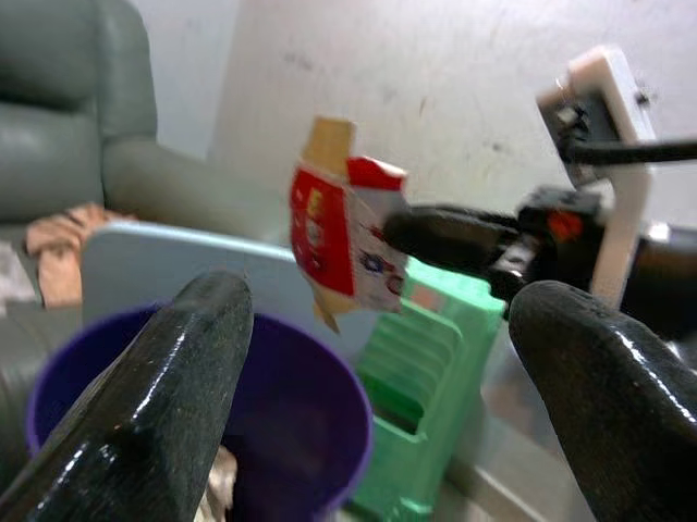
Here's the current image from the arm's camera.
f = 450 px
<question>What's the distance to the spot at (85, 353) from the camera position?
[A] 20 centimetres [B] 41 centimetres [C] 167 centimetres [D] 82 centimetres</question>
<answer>[B] 41 centimetres</answer>
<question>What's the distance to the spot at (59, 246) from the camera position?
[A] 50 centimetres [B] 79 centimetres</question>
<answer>[B] 79 centimetres</answer>
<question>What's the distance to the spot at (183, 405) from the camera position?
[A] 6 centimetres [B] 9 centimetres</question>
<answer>[A] 6 centimetres</answer>
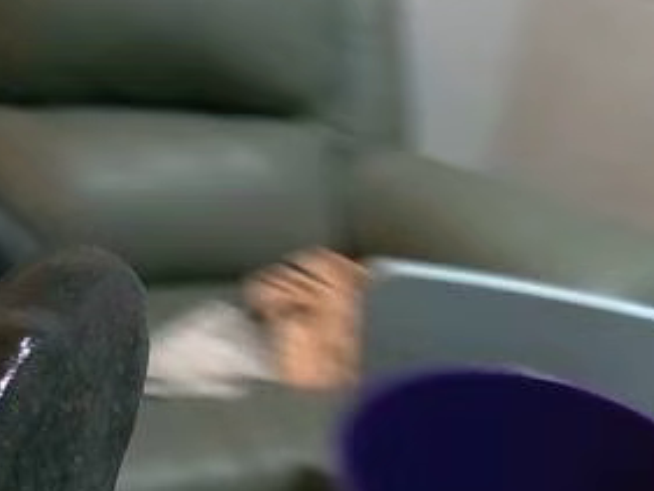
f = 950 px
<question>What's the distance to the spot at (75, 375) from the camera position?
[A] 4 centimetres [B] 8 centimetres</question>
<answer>[B] 8 centimetres</answer>
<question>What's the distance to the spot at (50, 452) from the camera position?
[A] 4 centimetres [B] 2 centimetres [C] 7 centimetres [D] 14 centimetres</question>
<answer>[C] 7 centimetres</answer>
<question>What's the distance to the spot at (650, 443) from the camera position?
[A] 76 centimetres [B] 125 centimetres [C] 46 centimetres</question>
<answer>[A] 76 centimetres</answer>
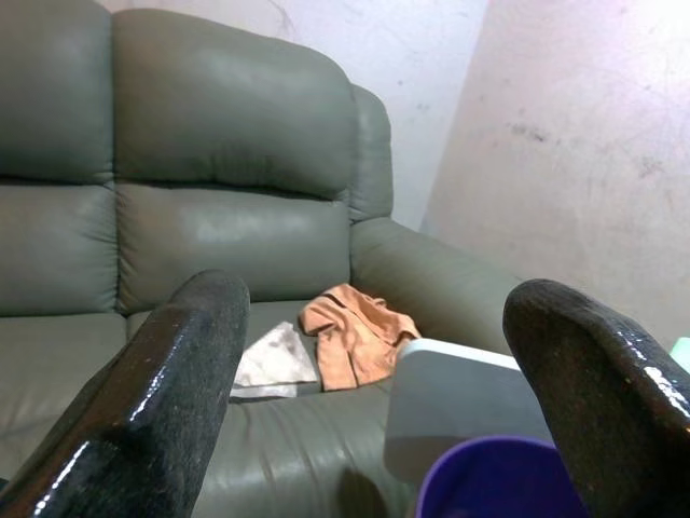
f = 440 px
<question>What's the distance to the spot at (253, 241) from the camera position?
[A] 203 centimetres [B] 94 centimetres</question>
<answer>[B] 94 centimetres</answer>
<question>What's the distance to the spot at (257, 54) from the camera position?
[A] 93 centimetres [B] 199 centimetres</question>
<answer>[A] 93 centimetres</answer>
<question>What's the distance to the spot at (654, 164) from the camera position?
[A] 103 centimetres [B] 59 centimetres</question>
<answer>[A] 103 centimetres</answer>
